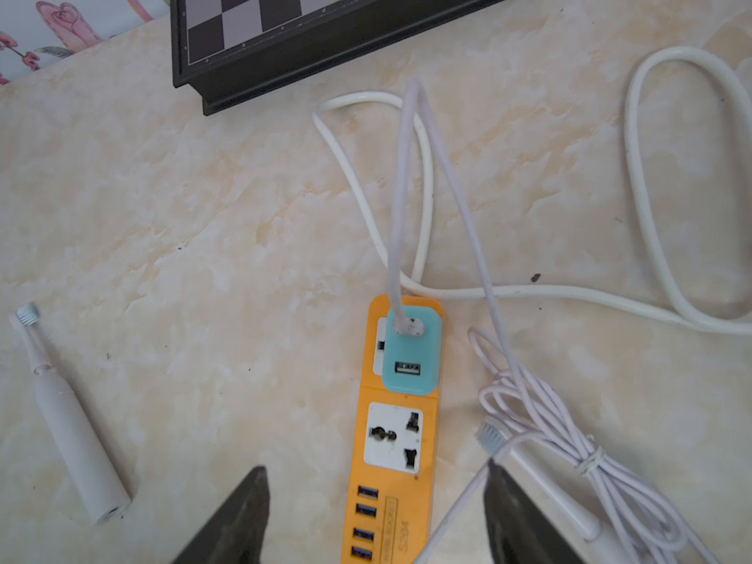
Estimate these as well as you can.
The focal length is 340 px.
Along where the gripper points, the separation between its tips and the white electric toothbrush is 137 millimeters.
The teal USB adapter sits 79 millimeters from the gripper's fingertips.
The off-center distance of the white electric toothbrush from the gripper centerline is 248 millimeters left.
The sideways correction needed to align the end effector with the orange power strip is 9 millimeters right.
